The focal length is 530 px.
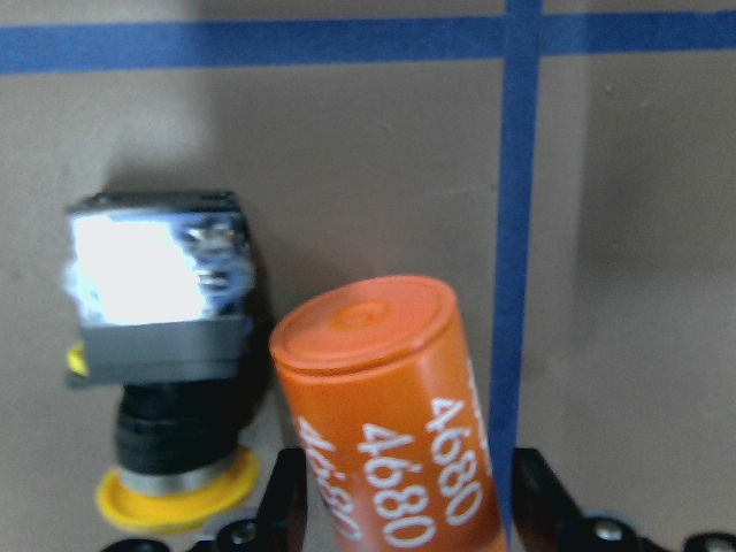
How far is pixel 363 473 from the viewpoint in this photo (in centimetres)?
11.6

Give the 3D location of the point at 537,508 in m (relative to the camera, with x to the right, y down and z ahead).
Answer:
(0.040, 0.057, 0.130)

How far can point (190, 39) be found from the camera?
124 mm

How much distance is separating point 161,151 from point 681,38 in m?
0.140

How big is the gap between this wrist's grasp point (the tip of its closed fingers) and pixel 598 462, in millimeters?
71

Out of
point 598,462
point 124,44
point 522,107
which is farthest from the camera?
point 598,462

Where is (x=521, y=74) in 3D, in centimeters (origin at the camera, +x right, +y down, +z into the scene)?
(3.9, -5.3, 13.9)

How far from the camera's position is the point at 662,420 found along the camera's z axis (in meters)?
0.183

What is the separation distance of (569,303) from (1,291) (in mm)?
157

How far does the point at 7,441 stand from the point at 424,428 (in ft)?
0.384

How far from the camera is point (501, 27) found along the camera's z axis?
135 mm

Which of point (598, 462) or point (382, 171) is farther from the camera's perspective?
point (598, 462)

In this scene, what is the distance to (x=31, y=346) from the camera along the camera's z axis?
13.9 cm

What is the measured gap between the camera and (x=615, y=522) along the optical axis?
0.110 metres

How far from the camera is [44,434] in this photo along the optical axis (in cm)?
14.7

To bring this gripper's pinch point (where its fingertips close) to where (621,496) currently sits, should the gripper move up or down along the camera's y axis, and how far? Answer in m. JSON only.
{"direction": "down", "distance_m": 0.021}

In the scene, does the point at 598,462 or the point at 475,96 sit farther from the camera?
the point at 598,462

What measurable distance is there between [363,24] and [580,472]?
0.159 meters

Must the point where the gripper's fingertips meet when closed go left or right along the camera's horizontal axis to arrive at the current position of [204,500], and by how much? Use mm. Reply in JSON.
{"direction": "left", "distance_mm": 52}

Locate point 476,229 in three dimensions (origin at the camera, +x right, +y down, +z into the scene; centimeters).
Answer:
(2.9, -1.3, 15.0)

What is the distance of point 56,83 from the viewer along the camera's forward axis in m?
0.122

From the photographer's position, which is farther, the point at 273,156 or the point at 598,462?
the point at 598,462

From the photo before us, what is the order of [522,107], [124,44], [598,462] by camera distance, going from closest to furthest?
[124,44] < [522,107] < [598,462]

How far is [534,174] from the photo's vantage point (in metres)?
0.148

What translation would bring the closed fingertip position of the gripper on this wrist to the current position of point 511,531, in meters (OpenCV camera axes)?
(0.037, 0.032, 0.027)

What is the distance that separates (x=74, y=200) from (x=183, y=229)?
3.9 cm

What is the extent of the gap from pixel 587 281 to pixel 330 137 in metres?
0.088
